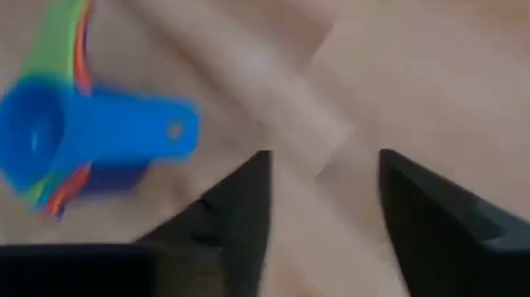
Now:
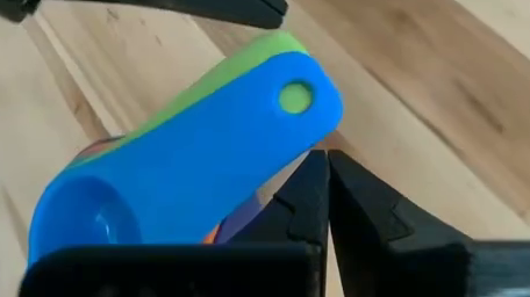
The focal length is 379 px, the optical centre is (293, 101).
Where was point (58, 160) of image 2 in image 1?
hidden
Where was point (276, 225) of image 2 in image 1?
on the gripper
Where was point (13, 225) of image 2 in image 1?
out of view
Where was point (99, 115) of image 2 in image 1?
hidden
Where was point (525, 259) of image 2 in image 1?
on the gripper
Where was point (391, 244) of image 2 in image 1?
on the gripper
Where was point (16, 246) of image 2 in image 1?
out of view
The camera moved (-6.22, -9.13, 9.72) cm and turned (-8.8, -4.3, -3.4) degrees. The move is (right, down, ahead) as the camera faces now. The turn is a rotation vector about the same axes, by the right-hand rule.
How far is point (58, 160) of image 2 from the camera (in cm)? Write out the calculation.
In image 1: hidden, so can't triangulate
Estimated depth ≈ 24.3 cm
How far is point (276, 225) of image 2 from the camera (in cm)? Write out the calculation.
In image 1: it moves with the camera, so can't triangulate
Estimated depth ≈ 6.3 cm
